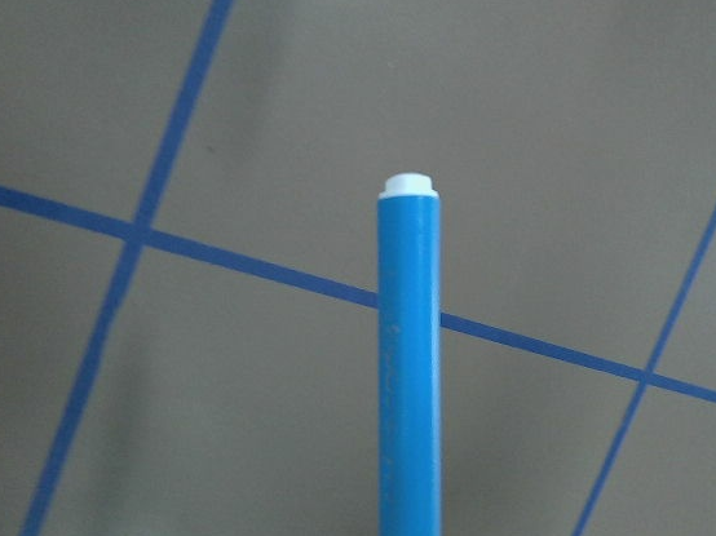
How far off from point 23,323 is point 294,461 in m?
0.19

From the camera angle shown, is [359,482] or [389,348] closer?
[389,348]

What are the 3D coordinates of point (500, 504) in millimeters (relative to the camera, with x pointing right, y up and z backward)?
(117, -194, -487)

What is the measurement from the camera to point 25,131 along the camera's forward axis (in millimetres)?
289

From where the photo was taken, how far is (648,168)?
0.43 meters

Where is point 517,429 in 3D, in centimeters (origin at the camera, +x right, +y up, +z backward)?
(12.5, -12.7, -46.8)

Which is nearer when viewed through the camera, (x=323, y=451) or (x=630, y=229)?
(x=323, y=451)

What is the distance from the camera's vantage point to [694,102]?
43.3cm

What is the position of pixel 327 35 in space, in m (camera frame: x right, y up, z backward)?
(-0.017, 0.128, -0.328)

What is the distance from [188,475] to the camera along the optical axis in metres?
0.38

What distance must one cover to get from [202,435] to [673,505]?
465 mm

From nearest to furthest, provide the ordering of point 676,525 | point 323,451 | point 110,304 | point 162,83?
1. point 162,83
2. point 110,304
3. point 323,451
4. point 676,525

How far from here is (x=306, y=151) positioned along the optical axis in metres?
0.34

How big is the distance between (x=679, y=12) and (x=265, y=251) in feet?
1.06

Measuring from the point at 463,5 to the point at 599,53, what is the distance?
0.349 ft

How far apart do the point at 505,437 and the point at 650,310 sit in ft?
0.51

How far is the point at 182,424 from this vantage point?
0.36 m

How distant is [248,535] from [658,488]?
386 mm

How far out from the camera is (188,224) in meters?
0.33

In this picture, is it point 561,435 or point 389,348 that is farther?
point 561,435

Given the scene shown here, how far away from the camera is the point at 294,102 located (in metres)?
0.33

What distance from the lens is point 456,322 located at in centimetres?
41.7

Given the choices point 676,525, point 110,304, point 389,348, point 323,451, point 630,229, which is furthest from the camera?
point 676,525
